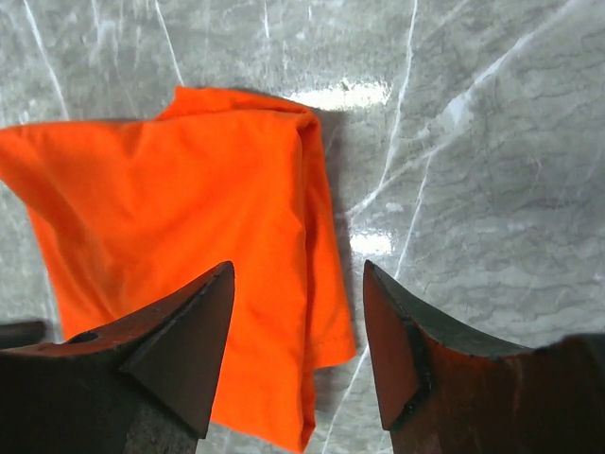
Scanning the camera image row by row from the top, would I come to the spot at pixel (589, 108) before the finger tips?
Yes.
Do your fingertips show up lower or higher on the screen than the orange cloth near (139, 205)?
In the shot, the fingertips appear lower than the orange cloth near (139, 205).
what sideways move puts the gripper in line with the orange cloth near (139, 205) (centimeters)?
About 9.8 cm left, I think.
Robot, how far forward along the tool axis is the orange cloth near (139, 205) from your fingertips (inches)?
That'd be 2.7 in.
